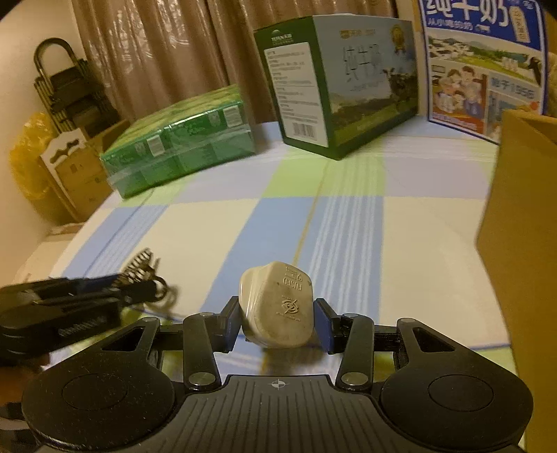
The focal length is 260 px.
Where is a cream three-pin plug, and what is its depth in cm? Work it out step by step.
Location: (279, 307)
Edge pixels: (276, 261), (276, 348)
Size in pixels = 348 - 261 = 87 px
Actual size ~ 4.5 cm
Distance = focal length * actual size / size in pixels = 260 * 4.5 / 87 = 13.4 cm
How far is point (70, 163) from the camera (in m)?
0.88
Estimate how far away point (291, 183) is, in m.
0.33
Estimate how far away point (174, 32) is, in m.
1.00
